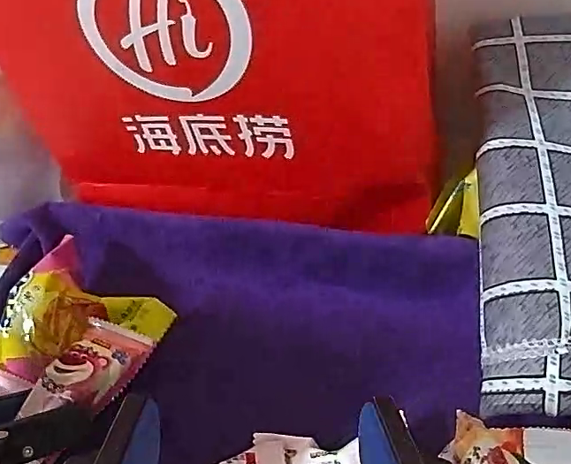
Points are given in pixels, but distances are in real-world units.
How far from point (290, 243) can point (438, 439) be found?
0.128 m

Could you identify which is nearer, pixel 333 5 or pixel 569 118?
pixel 333 5

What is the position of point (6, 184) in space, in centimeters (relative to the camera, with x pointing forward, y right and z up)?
(33.8, -19.0, 3.5)

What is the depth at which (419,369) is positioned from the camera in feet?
0.836

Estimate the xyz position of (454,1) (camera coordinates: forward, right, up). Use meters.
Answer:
(0.308, 0.106, 0.145)

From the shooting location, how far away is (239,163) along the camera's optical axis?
0.283m

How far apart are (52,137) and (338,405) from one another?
0.739 feet

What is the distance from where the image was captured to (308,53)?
0.724 ft

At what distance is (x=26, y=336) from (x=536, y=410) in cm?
23.7

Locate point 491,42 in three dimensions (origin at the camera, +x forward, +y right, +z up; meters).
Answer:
(0.294, 0.122, 0.113)

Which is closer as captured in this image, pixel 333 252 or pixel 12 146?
pixel 333 252

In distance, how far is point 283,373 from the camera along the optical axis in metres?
0.270

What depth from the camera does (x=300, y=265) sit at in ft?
0.970

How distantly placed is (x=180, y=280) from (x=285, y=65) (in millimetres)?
148

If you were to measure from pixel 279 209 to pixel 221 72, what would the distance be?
90mm

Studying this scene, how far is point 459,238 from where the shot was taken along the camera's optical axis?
0.881 ft

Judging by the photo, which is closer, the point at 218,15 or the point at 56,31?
the point at 218,15

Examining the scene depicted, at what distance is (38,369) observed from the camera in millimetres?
243

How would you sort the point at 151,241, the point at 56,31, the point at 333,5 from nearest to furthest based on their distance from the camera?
the point at 333,5
the point at 56,31
the point at 151,241

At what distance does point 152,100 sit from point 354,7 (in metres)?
0.115

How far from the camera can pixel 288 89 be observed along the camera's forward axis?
0.237 metres

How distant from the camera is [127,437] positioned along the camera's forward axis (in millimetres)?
94

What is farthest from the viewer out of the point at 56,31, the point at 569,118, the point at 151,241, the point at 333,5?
the point at 151,241
